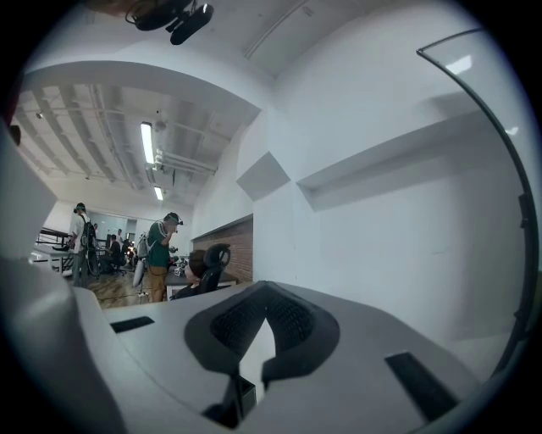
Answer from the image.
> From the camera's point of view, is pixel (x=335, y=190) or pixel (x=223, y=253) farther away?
Farther: pixel (x=223, y=253)
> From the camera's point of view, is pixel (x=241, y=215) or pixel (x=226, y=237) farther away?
Farther: pixel (x=226, y=237)
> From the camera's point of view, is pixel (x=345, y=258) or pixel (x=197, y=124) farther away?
Farther: pixel (x=197, y=124)
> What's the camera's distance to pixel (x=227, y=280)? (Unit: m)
1.31 metres.
